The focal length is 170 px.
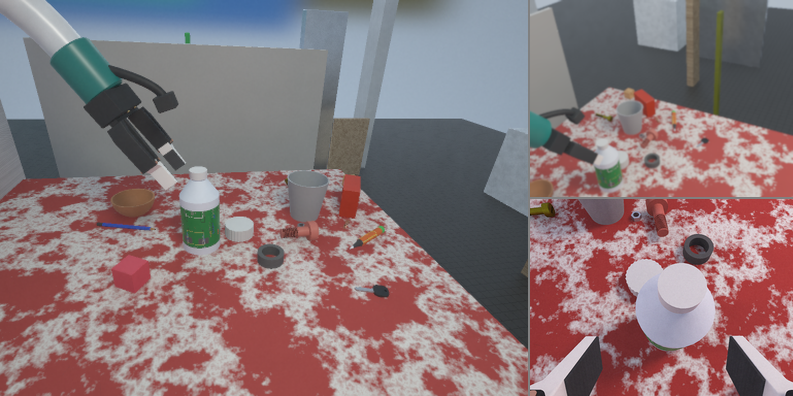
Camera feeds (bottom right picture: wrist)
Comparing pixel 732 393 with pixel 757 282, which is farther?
pixel 757 282

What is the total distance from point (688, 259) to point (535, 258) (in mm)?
254

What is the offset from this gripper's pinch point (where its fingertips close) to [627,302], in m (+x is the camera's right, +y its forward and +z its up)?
(-0.053, 0.153, 0.027)

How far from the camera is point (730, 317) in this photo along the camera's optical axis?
9.88 inches

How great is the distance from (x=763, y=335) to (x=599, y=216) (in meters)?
0.317

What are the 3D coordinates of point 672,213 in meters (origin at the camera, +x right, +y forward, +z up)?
(0.020, 0.316, 0.159)

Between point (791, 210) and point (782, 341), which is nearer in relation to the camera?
point (782, 341)

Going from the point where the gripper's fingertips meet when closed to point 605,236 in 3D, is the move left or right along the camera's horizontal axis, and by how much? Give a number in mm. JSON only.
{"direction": "left", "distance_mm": 101}

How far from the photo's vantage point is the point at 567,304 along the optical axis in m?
0.255

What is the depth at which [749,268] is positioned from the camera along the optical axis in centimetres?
27.9

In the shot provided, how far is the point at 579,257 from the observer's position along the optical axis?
0.282m

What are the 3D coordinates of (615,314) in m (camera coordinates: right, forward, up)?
(-0.069, 0.250, -0.025)

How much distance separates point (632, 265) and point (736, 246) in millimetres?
183

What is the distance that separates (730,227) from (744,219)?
0.033 metres

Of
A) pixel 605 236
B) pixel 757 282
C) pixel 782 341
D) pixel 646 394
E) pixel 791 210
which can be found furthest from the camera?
pixel 791 210

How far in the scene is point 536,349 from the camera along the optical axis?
0.232 metres

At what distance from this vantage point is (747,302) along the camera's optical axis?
0.850 ft

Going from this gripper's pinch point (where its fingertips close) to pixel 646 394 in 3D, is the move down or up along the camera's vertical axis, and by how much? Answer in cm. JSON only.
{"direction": "down", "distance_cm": 9.1}

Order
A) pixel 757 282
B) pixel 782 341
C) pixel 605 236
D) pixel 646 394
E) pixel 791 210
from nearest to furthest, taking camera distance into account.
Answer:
pixel 646 394 < pixel 782 341 < pixel 757 282 < pixel 605 236 < pixel 791 210

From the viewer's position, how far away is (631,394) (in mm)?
216

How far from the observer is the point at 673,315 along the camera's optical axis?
0.115 metres

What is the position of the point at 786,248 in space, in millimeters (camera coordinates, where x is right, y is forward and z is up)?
(217, 293, 86)

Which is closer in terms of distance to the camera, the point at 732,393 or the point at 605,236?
the point at 732,393

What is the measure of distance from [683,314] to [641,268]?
15.2 cm

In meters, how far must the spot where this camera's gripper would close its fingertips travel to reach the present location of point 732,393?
0.171

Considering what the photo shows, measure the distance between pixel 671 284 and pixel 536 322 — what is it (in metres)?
0.240

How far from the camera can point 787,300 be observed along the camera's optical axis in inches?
10.28
